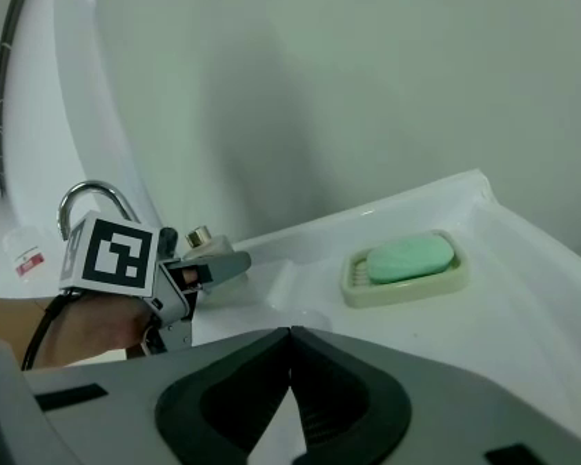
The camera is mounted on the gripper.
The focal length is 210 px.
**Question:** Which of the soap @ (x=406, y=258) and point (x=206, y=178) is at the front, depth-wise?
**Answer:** The soap @ (x=406, y=258)

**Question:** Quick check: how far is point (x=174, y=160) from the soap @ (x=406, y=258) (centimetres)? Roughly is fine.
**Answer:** Approx. 57 centimetres

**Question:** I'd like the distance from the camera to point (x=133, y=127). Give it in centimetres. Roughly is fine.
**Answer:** Approx. 50 centimetres

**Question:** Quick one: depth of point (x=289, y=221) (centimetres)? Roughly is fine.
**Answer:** Approx. 47 centimetres

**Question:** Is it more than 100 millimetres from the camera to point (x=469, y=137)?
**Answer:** Yep

